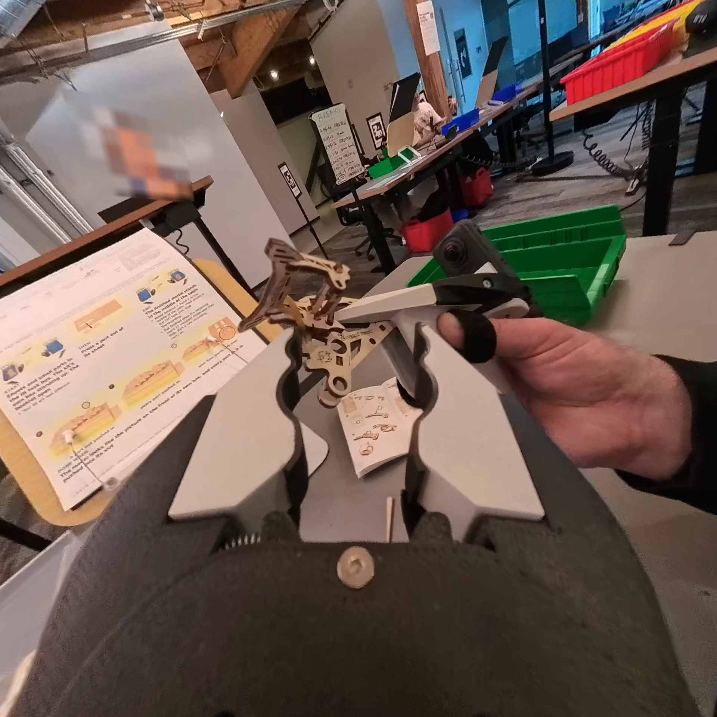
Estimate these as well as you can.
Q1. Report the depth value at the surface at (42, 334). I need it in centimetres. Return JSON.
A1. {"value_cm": 40.3}

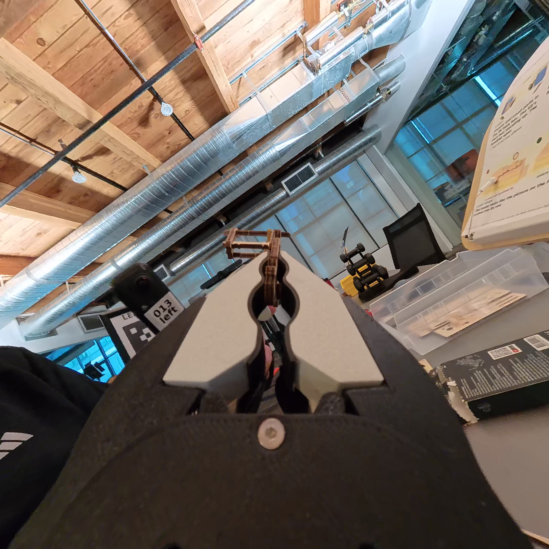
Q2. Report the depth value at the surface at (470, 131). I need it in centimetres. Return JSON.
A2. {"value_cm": 461.3}

